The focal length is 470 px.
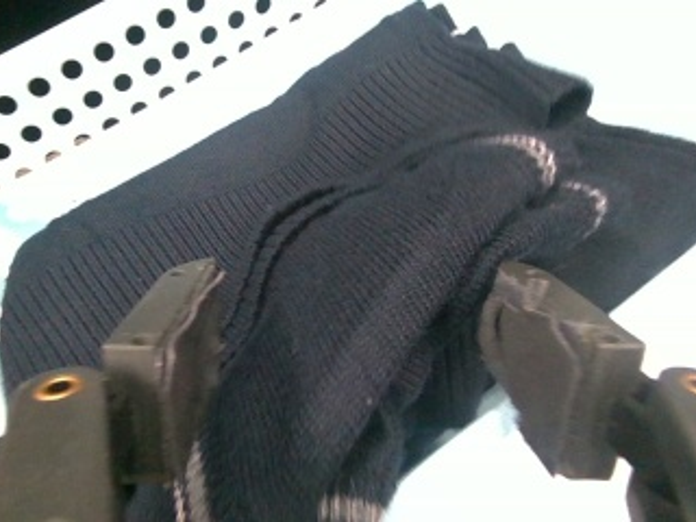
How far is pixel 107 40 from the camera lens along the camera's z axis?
19.2cm

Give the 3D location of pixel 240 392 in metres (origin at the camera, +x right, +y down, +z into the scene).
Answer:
(-0.025, 0.031, 0.109)

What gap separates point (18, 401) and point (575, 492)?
0.16m

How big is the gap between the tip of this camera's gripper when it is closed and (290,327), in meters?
0.02

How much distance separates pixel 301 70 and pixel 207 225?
0.12m

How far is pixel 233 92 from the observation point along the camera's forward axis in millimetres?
244

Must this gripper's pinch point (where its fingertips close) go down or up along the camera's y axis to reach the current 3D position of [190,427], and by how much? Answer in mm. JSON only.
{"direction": "down", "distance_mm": 22}

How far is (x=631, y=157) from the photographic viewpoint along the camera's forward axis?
0.17 metres

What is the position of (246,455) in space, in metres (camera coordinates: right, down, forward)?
(-0.020, 0.039, 0.094)

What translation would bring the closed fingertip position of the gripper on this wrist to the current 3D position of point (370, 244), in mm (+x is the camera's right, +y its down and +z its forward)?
(6, -11, 15)

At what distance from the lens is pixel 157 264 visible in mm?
169

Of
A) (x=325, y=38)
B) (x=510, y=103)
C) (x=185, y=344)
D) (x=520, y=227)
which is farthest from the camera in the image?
(x=325, y=38)

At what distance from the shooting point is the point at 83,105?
203 millimetres

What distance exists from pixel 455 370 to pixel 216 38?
188mm

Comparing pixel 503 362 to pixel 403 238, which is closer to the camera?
pixel 503 362

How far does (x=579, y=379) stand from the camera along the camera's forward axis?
7.3 centimetres

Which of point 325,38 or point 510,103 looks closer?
point 510,103

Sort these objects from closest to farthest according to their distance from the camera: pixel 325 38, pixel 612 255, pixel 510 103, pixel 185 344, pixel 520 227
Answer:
pixel 185 344 → pixel 520 227 → pixel 612 255 → pixel 510 103 → pixel 325 38

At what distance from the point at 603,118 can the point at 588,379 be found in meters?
0.20

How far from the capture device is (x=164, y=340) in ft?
0.23

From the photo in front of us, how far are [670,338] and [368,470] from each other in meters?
0.15

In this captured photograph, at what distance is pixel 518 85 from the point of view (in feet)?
0.59

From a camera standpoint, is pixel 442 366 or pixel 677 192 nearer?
pixel 442 366

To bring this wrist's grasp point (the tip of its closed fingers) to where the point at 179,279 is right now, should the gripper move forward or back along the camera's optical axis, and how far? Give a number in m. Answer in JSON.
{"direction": "back", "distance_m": 0.020}

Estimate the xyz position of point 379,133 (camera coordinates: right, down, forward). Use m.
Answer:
(0.012, -0.051, 0.192)

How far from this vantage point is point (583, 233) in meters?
0.12

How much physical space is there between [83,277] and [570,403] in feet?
0.52
